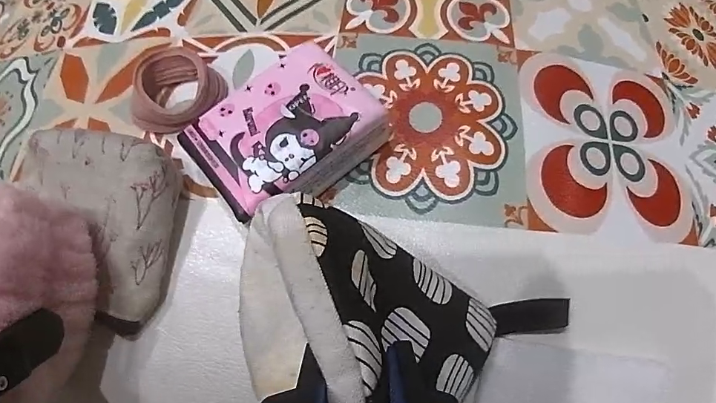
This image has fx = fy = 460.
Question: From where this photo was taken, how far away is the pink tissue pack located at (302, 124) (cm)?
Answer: Close to 16.6cm.

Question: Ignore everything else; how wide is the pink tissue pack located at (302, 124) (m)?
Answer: Roughly 0.067m.

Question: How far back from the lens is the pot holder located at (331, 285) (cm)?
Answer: It's 11.4cm away.

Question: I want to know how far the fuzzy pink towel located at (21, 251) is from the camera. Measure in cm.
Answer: Maybe 12.7cm.

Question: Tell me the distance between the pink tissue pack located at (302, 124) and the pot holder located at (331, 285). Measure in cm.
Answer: roughly 7.6cm

